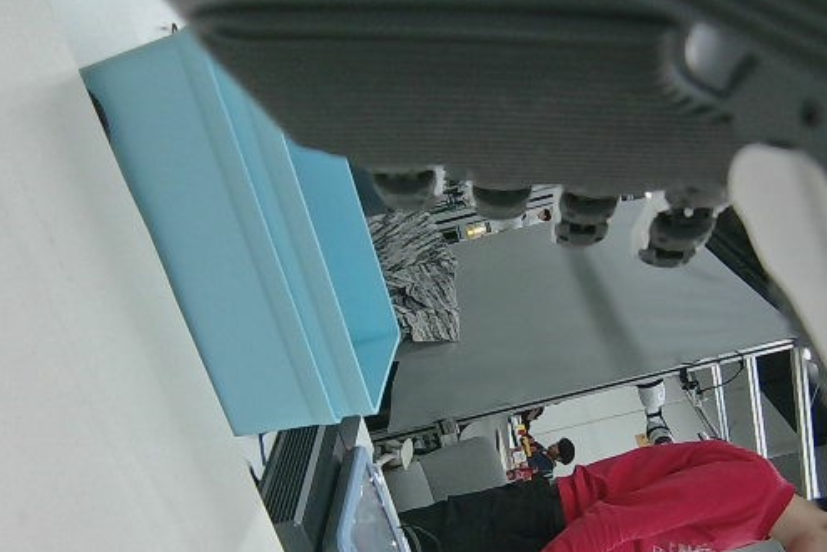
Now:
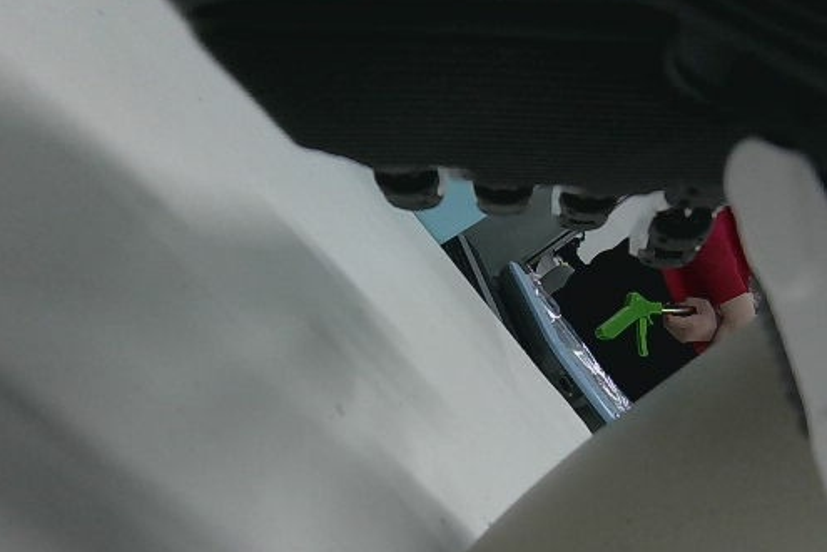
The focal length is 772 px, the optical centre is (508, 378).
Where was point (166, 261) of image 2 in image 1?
out of view
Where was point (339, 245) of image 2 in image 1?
[57, 454]
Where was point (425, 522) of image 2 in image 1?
out of view
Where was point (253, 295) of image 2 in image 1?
out of view
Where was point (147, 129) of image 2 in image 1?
out of view
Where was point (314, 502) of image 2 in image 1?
out of view
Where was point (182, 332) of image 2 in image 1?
out of view
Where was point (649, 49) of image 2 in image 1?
on the gripper
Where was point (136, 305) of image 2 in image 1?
out of view
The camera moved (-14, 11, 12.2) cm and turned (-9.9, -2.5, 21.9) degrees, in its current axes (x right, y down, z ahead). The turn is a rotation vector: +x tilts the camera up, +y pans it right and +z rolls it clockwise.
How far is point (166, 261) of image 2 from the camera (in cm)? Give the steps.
Match in image 1: out of view, so can't triangulate
Depth by eye: about 17.9 cm
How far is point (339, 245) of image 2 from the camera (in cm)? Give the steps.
Match in image 1: (57, 454)
Lens distortion: small
With the camera's turn undone = (57, 454) rotated by (9.9, 2.5, -21.9) degrees = (142, 473)
Disparity in y = 473 - 245 = 228 px
Pixels from centre = 473 - 378 = 95 px
Depth = (focal length * move down - pixels from centre * move ahead) / disparity = (772 * 11 - 95 * 12.2) / 228 = (8492 - 1159) / 228 = 7333 / 228 = 32.2 cm
